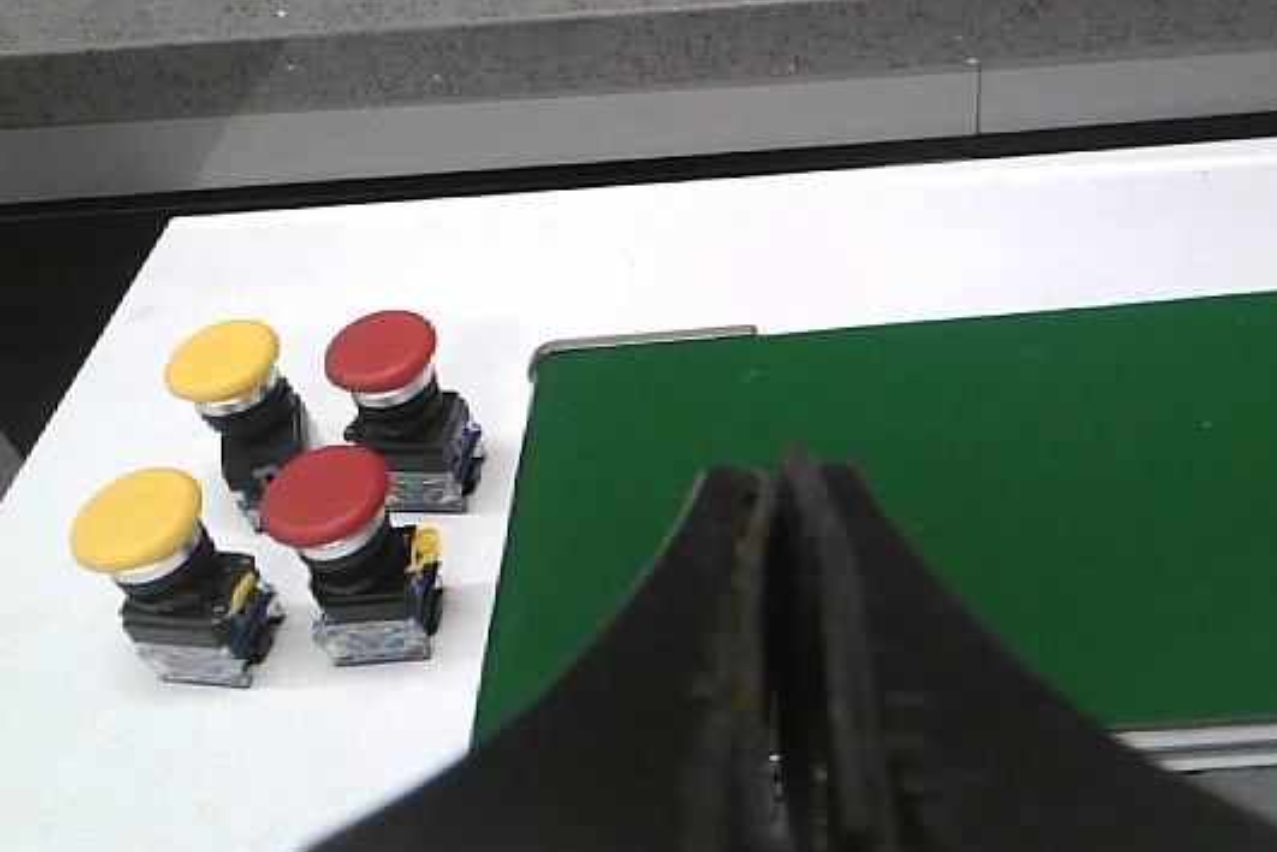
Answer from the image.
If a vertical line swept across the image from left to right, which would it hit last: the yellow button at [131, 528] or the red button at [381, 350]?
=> the red button
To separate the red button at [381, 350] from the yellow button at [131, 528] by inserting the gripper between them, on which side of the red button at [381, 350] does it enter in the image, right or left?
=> left
